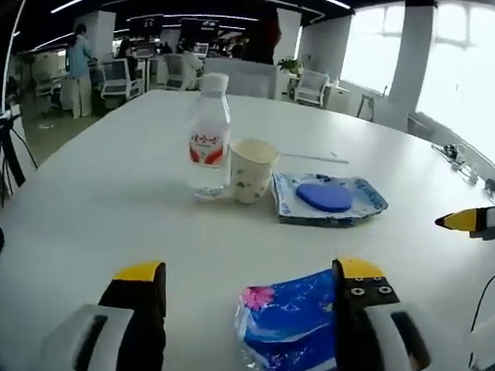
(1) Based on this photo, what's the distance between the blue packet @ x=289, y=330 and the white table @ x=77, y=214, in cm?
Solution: 30.5 cm.
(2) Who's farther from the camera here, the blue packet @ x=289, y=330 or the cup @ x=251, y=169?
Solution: The cup.
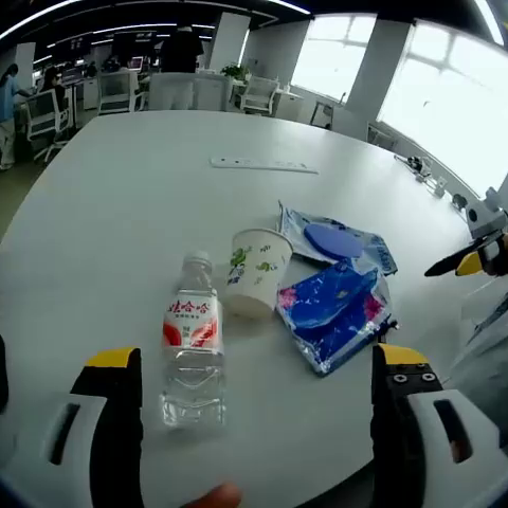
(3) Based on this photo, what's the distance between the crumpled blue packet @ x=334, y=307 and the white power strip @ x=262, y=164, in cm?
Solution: 41.2 cm.
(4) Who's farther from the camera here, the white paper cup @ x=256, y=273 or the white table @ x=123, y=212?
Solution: The white table.
